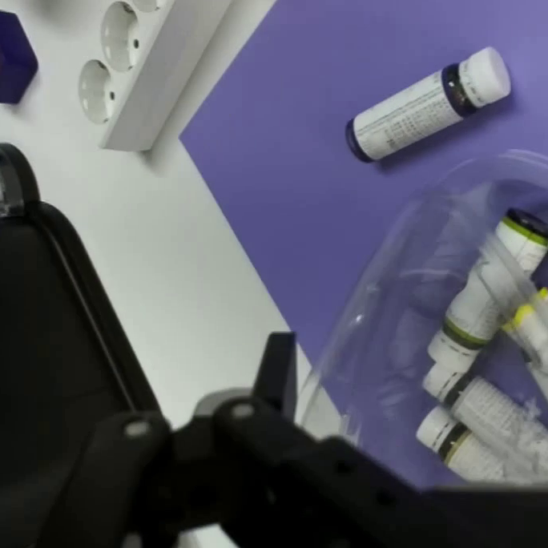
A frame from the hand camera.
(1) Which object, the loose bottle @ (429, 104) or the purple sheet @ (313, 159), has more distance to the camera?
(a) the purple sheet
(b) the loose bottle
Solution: (a) the purple sheet
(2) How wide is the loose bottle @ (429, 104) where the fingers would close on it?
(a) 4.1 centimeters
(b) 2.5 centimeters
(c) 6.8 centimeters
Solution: (b) 2.5 centimeters
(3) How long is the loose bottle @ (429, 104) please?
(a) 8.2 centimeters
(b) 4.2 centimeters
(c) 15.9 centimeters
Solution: (a) 8.2 centimeters
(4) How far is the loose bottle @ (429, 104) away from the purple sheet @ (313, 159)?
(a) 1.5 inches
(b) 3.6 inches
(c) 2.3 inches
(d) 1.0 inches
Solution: (b) 3.6 inches
